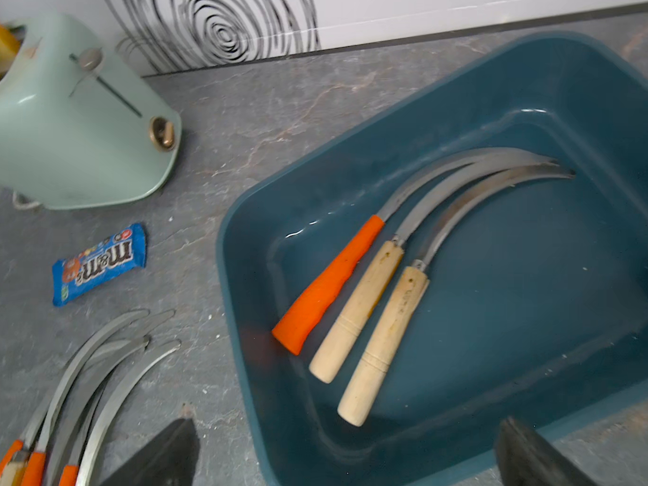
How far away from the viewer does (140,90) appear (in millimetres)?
393

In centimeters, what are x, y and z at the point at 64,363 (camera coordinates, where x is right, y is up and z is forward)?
(-30.3, -13.3, 39.4)

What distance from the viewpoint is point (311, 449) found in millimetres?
246

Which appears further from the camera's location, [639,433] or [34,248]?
[34,248]

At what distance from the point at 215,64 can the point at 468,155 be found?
43.8 centimetres

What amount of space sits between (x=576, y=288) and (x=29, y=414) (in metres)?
0.577

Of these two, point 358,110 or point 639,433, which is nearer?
point 639,433

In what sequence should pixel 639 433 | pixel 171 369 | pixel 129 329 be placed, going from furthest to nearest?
1. pixel 129 329
2. pixel 171 369
3. pixel 639 433

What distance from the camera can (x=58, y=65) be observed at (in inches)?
12.37

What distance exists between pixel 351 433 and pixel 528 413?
131mm

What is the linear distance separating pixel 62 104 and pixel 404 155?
0.323 meters

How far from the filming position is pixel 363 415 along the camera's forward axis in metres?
0.240

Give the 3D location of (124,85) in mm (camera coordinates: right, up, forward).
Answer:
(-217, 161, 373)

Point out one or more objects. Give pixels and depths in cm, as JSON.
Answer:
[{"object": "dark teal-blue plastic tray", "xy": [614, 95], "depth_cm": 23.0}]

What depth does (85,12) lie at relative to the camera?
0.523 m

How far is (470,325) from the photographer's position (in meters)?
0.253

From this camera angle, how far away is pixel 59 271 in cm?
43.3

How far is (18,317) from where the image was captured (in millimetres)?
449
